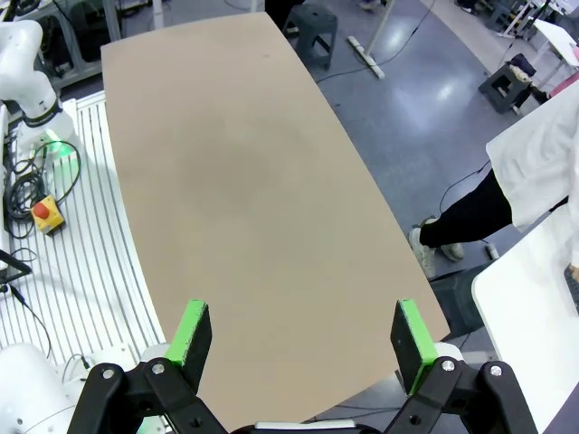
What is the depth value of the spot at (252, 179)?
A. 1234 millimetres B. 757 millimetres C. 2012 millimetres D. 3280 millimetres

B

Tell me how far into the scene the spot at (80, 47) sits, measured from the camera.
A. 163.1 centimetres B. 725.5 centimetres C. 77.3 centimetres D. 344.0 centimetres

A

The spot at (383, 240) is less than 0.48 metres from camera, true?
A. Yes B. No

B

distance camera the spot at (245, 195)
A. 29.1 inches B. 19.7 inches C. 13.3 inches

A

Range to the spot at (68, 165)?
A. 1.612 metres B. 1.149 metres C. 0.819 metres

C

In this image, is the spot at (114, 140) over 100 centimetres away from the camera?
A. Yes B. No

B

